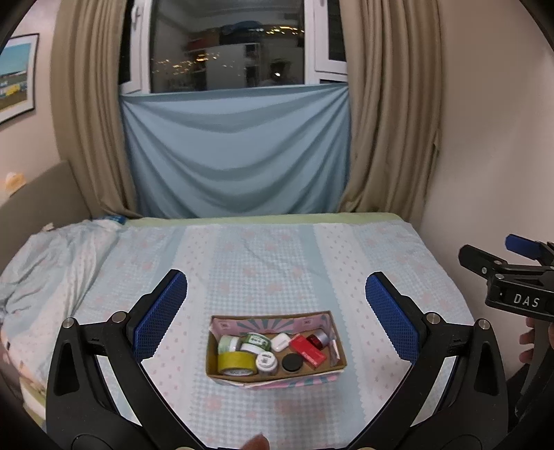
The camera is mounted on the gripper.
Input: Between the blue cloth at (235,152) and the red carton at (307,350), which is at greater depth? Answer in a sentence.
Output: Of the blue cloth at (235,152) and the red carton at (307,350), the more distant from the viewpoint is the blue cloth.
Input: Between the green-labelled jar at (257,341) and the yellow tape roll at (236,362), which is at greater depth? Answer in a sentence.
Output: Of the green-labelled jar at (257,341) and the yellow tape roll at (236,362), the more distant from the viewpoint is the green-labelled jar.
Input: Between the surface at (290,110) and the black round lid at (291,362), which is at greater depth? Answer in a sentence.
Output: Of the surface at (290,110) and the black round lid at (291,362), the more distant from the viewpoint is the surface at (290,110).
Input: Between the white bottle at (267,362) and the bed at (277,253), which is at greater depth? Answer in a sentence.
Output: Of the white bottle at (267,362) and the bed at (277,253), the more distant from the viewpoint is the bed.
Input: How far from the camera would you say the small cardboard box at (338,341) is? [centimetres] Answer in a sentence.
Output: From where the picture was taken, the small cardboard box at (338,341) is about 43 cm away.
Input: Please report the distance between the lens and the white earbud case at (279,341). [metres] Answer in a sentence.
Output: From the viewpoint of this photo, the white earbud case at (279,341) is 0.48 m away.
